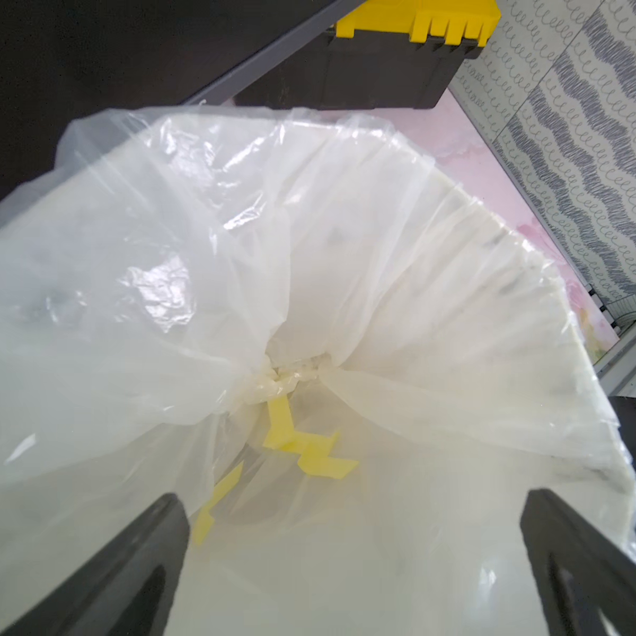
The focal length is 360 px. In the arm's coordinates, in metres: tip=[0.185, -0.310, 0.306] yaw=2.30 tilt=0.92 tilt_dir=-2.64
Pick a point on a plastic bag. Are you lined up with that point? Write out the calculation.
Plastic bag: pixel (230, 259)
Going straight down, the gripper lands at: (284, 490)
Error right in the image ≈ -0.044 m
Error up in the image ≈ 0.081 m
Image right, in the arm's axes = (cos(yaw), sin(yaw)) = (cos(2.30), sin(2.30)) = (-0.666, 0.746)
Image up, in the arm's axes = (-sin(yaw), cos(yaw)) = (-0.746, -0.666)
Move = error right · image right + error up · image up = -0.044 · (-0.666, 0.746) + 0.081 · (-0.746, -0.666) = (-0.031, -0.087) m
Target = tip + move = (0.185, -0.310) + (-0.031, -0.087) = (0.154, -0.397) m
Length of the move = √((-0.031)² + (-0.087)²) = 0.092 m
Lined up (within 0.02 m)? 0.092 ≥ 0.02, so no
